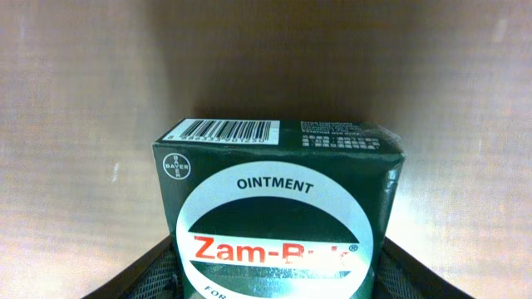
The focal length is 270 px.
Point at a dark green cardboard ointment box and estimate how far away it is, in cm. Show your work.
Pixel: (278, 187)
Edge pixels: (165, 208), (391, 208)
Size in the image = 391 - 165 = 226 px
True size ~ 5.7 cm
Distance = focal length * true size / size in the image = 270 * 5.7 / 226 = 6.8 cm
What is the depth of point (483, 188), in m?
0.10
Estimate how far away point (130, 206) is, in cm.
11.7
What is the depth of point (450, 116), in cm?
8.6
